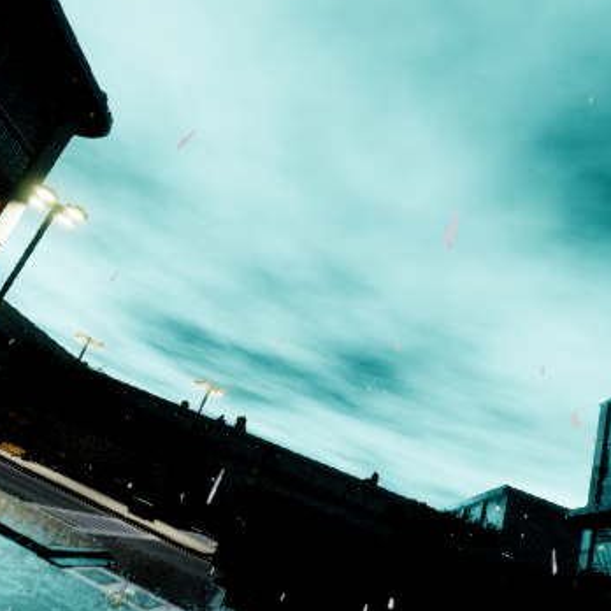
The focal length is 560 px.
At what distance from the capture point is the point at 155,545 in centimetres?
2934

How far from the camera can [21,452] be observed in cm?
4122

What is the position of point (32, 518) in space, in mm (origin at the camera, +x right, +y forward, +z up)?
(-8783, 17545, -6693)

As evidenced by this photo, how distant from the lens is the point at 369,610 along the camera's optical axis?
12103mm

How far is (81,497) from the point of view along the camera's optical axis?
3451 centimetres

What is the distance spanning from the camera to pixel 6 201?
722 inches

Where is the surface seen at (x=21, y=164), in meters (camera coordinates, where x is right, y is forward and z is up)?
(-10.28, 18.65, 5.12)

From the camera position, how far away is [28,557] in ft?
45.0

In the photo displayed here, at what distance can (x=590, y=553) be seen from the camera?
29322 millimetres

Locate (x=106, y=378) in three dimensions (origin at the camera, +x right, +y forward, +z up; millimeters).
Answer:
(-24544, 66458, -8550)

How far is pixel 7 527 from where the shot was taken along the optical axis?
14536 millimetres

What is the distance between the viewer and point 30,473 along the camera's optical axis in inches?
1379
